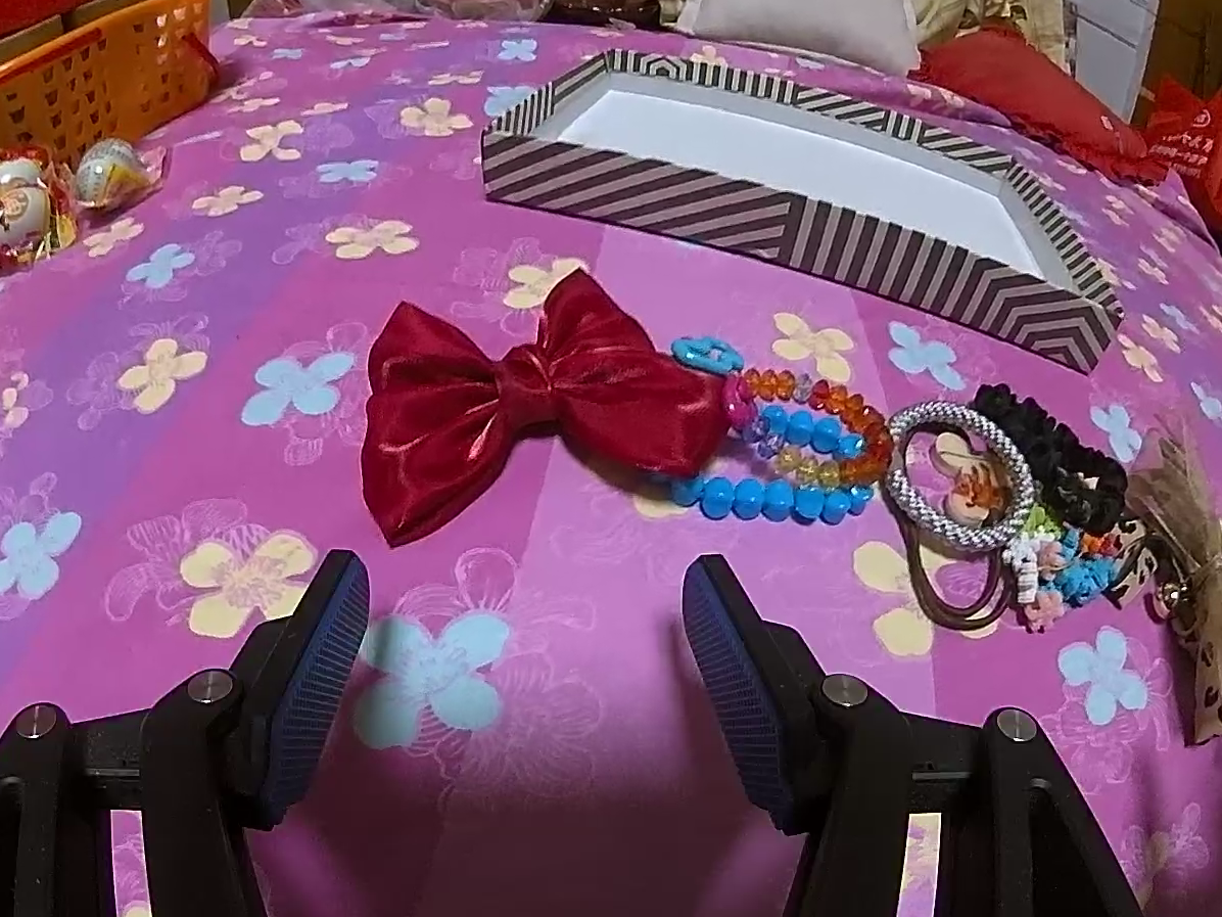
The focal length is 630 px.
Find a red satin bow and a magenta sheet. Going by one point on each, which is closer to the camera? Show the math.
Red satin bow: pixel (449, 409), depth ≈ 17.4 cm
Magenta sheet: pixel (528, 866), depth ≈ 10.4 cm
Depths: 10.4 < 17.4
Answer: magenta sheet
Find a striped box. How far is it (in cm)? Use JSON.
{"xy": [789, 229], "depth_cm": 24.6}
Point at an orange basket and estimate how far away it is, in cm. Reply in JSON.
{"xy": [136, 67], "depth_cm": 39.0}
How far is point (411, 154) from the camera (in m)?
0.350
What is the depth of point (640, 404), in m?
0.171
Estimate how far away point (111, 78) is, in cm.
36.8
